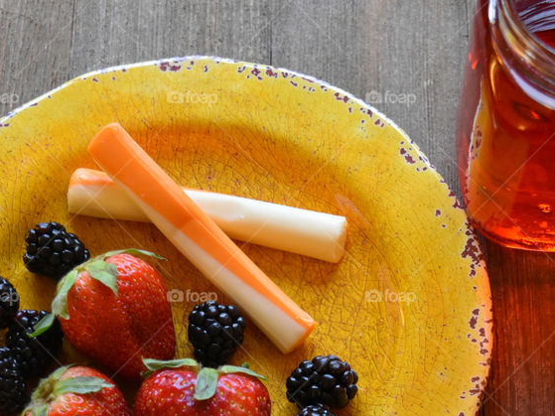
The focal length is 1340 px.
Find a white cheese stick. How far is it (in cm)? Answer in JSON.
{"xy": [223, 213], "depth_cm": 52.1}
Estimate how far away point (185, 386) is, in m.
0.470
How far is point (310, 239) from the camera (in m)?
0.521
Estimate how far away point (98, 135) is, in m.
0.511
